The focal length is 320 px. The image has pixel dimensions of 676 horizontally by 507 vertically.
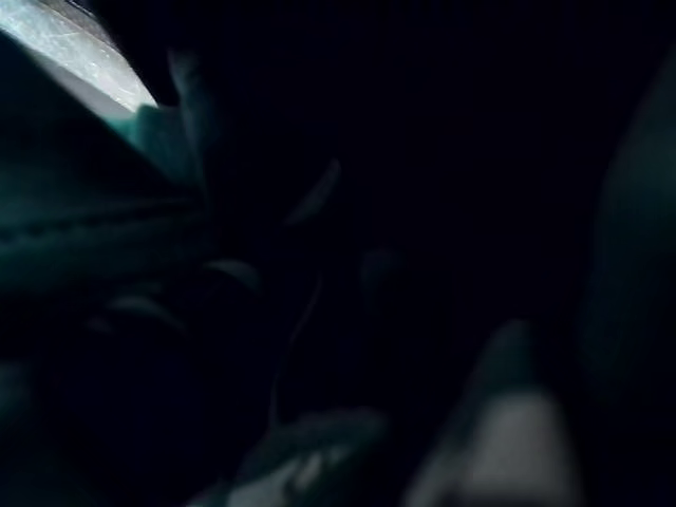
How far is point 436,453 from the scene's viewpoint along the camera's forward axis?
43 millimetres

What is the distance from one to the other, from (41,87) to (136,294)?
0.051m

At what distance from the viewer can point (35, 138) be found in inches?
2.50

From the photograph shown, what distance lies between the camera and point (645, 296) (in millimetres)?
39

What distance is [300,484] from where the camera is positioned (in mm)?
47

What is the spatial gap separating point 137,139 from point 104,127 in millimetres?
12

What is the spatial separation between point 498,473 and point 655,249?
0.033 metres

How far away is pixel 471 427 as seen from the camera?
42 millimetres

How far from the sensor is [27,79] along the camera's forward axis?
2.61 inches

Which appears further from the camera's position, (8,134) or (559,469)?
(8,134)

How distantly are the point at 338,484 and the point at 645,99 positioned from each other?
0.126 meters

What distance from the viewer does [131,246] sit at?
6.5cm

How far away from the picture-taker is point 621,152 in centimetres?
4.4

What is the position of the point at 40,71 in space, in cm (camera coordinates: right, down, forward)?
(-6.7, -4.2, 6.9)

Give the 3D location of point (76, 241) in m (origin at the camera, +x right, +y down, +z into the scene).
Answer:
(-0.051, -0.004, 0.060)

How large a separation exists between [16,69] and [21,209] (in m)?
0.034

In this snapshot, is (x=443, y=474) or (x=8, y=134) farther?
(x=8, y=134)

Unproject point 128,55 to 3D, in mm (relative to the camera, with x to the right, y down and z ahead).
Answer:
(-57, -55, 84)

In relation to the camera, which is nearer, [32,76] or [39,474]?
[39,474]

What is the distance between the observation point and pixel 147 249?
67mm

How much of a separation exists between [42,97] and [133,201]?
0.029 m
